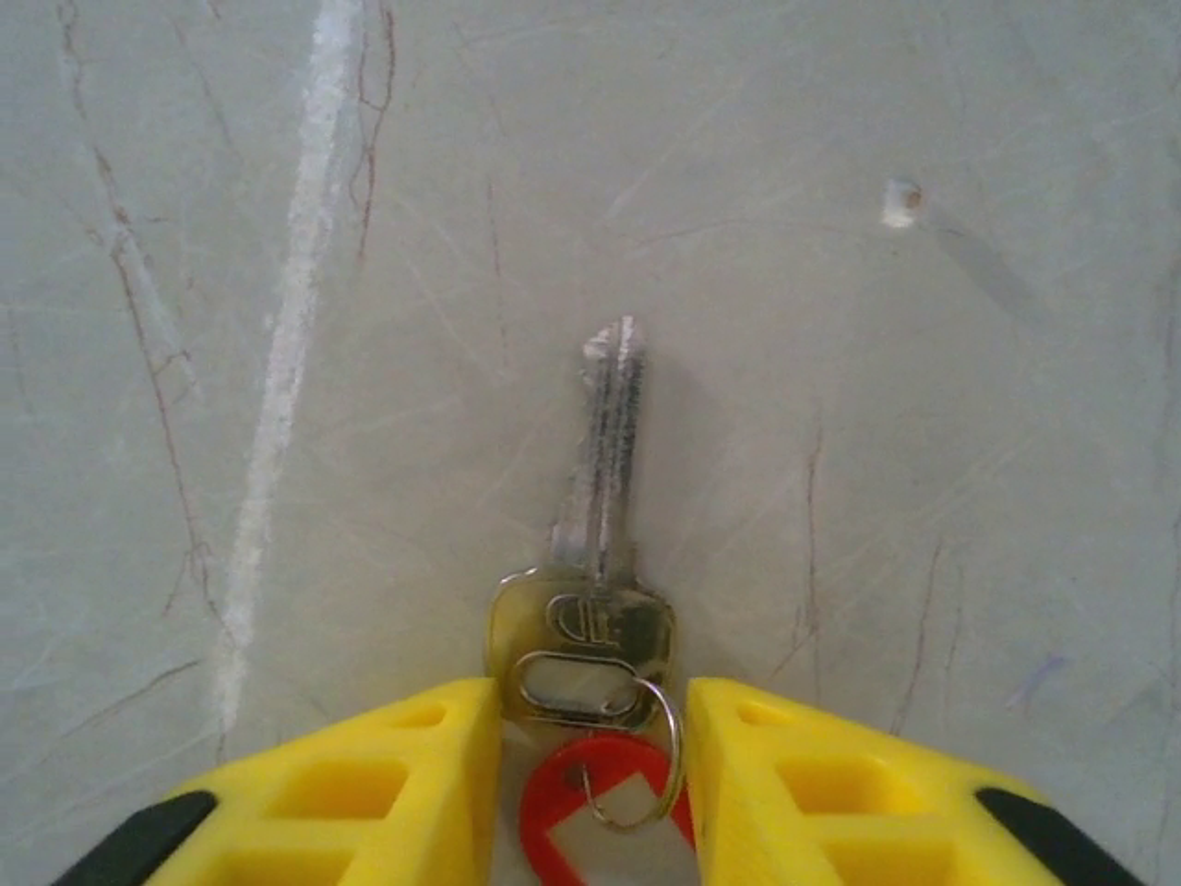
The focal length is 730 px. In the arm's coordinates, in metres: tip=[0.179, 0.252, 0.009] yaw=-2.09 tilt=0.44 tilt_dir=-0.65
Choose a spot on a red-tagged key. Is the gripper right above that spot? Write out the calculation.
Red-tagged key: at (600, 501)
Where the gripper would land: (592, 715)
Gap right in the picture ≈ 0.002 m
Gap up in the picture ≈ 0.027 m
Picture right, in the arm's axes = (cos(yaw), sin(yaw)) = (cos(-2.09), sin(-2.09)) = (-0.496, -0.868)
Picture up, in the arm's axes = (-sin(yaw), cos(yaw)) = (0.868, -0.496)
Move = gap right · picture right + gap up · picture up = 0.002 · (-0.496, -0.868) + 0.027 · (0.868, -0.496) = (0.022, -0.015) m
Goal = tip + move = (0.179, 0.252) + (0.022, -0.015) = (0.201, 0.237) m
Distance to move = √(0.022² + (-0.015)²) = 0.027 m
Lined up (within 0.02 m)? 0.027 ≥ 0.02, so no
